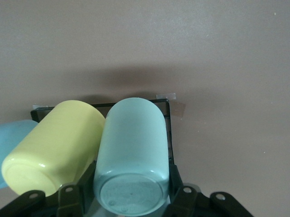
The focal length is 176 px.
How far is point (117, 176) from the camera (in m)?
0.118
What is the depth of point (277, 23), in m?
0.234
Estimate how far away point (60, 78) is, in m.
0.276
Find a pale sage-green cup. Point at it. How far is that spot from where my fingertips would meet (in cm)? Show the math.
Where the fingertips would meet: at (134, 172), depth ≈ 16.4 cm
Pale sage-green cup: at (132, 156), depth ≈ 12.4 cm
Forward = object depth - fingertip depth = 12.4 - 16.4 = -4.0 cm
Right of the fingertips ≈ 0.1 cm
Down from the fingertips ≈ -2.6 cm
Straight-line distance = √(forward² + right² + down²) = √((-4.0)² + 0.1² + (-2.6)²) = 4.8 cm
